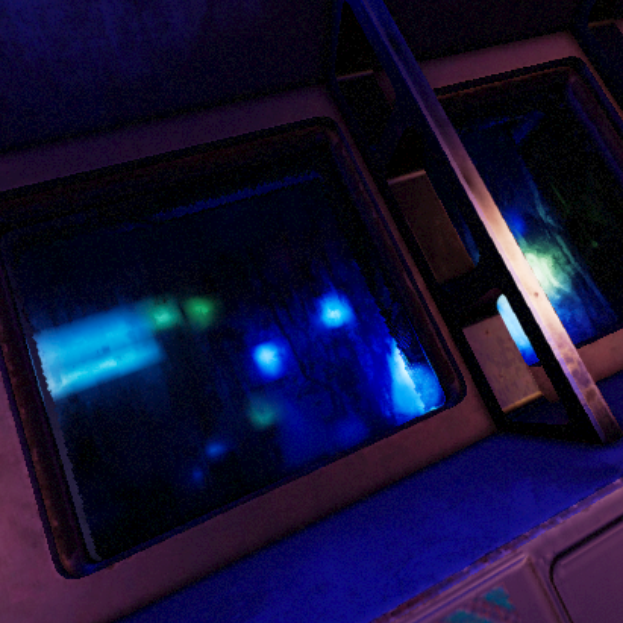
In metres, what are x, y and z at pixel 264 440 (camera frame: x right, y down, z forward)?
(-0.14, 0.41, 1.57)

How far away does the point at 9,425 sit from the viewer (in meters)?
1.39

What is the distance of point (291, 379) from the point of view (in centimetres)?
164

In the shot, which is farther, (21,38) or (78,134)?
(78,134)

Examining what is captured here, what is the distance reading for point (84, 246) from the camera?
176 centimetres

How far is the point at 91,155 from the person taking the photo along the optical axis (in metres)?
1.68

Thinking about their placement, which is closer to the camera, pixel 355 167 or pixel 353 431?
pixel 353 431

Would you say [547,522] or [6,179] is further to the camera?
[6,179]

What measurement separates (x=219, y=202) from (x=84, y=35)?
0.60m

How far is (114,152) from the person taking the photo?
169 centimetres

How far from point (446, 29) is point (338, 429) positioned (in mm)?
1550

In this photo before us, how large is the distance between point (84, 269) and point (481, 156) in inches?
61.7

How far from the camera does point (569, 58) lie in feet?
6.54

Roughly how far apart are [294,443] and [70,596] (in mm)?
672

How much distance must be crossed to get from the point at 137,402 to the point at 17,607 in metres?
0.57

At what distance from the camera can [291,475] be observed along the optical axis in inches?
57.8

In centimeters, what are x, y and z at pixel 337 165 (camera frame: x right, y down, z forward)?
(11, -56, 190)

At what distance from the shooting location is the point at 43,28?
4.73 ft

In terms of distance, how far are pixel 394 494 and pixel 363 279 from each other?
0.79 m

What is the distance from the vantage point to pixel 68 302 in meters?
1.70

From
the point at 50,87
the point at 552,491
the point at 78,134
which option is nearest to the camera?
the point at 552,491

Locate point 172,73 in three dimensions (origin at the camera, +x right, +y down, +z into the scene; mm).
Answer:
(-426, -749, 1640)

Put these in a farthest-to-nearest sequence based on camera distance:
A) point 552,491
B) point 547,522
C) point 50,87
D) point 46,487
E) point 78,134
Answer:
point 78,134, point 50,87, point 46,487, point 552,491, point 547,522
